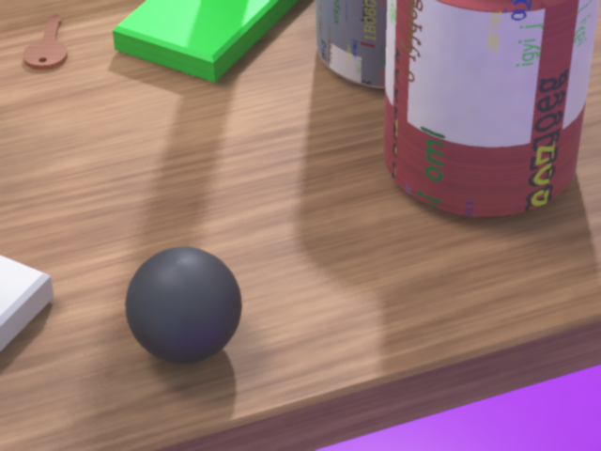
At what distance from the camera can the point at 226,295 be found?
0.514m

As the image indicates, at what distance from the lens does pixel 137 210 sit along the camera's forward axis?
1.969 ft

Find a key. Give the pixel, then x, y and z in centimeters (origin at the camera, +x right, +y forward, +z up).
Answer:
(46, 49), at (-12.1, 68.5, 8.4)

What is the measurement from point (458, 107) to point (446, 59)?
2.1cm

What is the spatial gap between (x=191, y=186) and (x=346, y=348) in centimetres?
11.5

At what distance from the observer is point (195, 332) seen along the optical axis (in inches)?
20.02

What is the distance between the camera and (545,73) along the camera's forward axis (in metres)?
0.542

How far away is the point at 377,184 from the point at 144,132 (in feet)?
0.359

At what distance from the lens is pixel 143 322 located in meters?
0.511

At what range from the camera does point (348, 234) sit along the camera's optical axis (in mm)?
587

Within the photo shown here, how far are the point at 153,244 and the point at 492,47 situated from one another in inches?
6.27

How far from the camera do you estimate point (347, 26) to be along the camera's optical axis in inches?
25.25

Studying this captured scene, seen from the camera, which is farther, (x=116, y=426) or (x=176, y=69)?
(x=176, y=69)

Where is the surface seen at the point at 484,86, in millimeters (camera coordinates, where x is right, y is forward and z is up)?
(69, 542, 52)

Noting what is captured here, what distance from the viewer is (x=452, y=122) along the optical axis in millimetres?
557

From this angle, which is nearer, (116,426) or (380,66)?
(116,426)

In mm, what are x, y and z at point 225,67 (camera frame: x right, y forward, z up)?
(-35, 669, 74)

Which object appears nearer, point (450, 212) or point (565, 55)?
point (565, 55)
